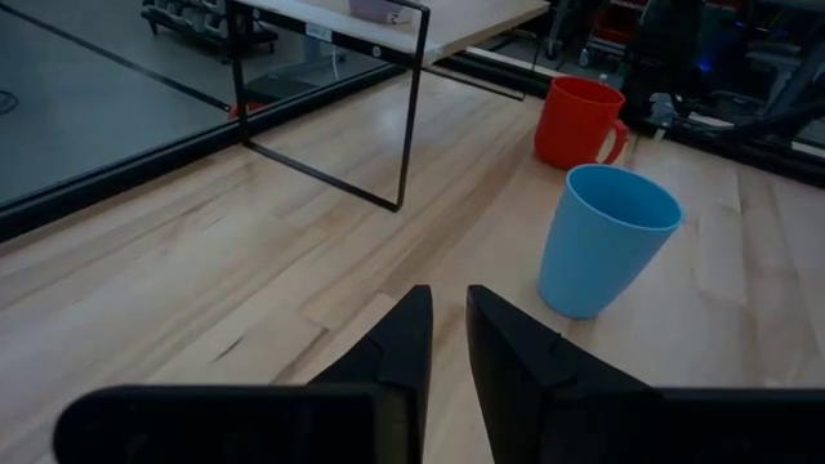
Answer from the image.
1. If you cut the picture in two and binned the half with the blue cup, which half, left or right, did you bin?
right
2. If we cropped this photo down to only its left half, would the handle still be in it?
no
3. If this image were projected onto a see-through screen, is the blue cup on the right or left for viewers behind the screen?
left
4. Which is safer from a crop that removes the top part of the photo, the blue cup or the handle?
the blue cup
